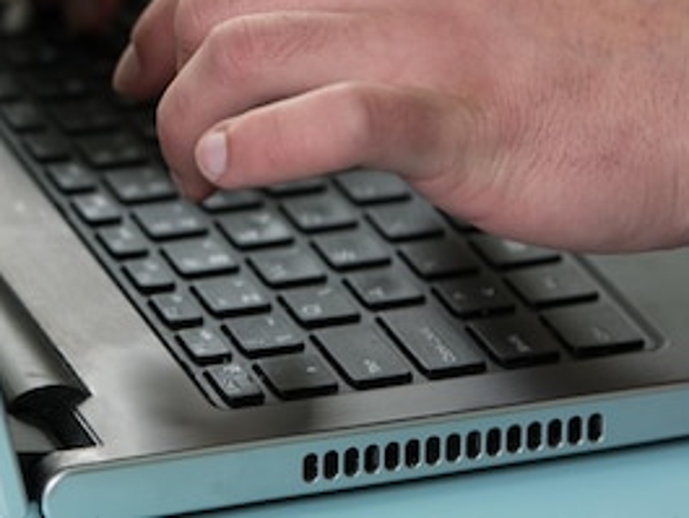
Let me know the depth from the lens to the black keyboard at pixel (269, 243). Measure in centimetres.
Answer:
about 93.2 centimetres
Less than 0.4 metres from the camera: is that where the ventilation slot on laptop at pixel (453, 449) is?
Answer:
no
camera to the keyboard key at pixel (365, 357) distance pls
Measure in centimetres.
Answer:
about 88.1 centimetres
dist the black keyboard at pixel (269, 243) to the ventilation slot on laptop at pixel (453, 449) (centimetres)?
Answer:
about 8.8 centimetres
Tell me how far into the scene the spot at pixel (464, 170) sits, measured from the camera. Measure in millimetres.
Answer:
about 874 millimetres
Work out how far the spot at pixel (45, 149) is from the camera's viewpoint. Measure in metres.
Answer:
about 0.983 metres
